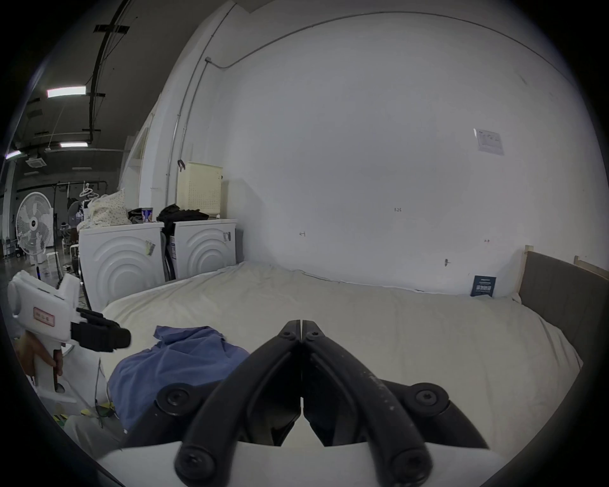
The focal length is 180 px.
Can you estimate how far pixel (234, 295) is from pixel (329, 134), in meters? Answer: About 1.192 meters.
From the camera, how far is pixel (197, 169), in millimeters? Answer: About 1285 millimeters.
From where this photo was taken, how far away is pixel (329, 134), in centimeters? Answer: About 112.8 centimeters.
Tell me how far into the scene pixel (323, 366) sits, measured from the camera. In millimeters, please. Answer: About 64 millimeters.
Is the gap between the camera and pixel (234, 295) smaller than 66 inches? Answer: Yes.
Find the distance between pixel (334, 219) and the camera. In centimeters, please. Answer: About 119.1 centimeters.
